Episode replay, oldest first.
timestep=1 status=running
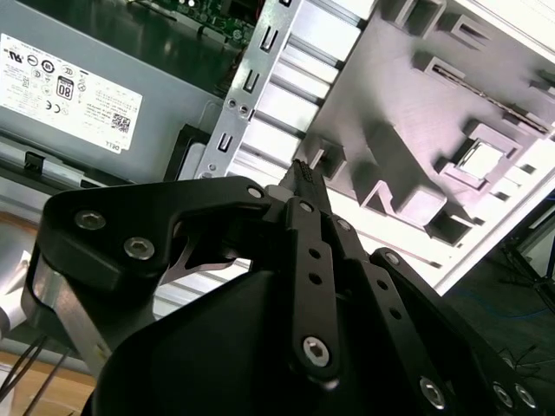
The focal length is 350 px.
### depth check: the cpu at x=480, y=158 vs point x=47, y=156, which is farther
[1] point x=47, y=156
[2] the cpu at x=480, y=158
[2]

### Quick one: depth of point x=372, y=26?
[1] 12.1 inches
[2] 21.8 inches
[1]

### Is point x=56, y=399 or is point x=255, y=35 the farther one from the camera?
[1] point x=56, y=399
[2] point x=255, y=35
[1]

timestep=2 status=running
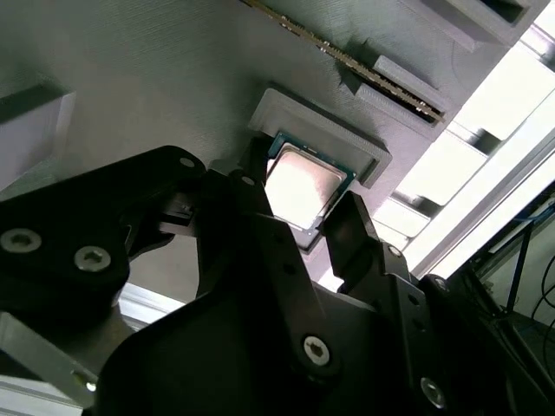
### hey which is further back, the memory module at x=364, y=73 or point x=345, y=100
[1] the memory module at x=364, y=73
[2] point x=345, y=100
[2]

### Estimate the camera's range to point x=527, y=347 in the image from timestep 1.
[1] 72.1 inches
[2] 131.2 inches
[1]

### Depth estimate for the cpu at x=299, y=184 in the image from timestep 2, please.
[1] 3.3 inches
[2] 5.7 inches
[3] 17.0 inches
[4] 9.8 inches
[2]

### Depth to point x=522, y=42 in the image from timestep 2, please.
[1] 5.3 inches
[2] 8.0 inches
[1]

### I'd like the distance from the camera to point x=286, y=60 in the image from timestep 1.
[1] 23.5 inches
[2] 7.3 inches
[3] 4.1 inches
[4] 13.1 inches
[4]

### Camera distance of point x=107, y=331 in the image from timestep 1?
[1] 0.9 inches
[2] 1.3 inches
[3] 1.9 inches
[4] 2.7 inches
[4]

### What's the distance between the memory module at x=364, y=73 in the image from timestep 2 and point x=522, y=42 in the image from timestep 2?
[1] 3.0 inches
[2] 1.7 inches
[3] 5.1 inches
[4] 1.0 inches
[1]

